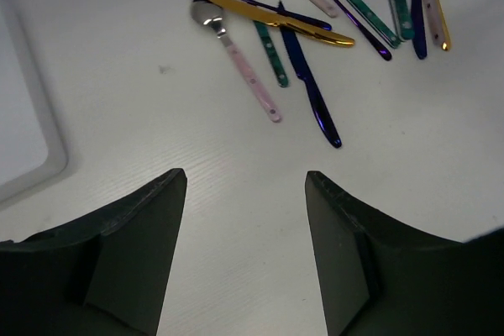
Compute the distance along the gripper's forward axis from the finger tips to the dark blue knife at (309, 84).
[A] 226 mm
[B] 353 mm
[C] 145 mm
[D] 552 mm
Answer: A
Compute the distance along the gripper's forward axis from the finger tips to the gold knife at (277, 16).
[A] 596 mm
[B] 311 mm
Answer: B
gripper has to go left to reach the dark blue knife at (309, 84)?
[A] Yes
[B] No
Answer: B
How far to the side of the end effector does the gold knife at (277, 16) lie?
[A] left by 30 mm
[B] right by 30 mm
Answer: B
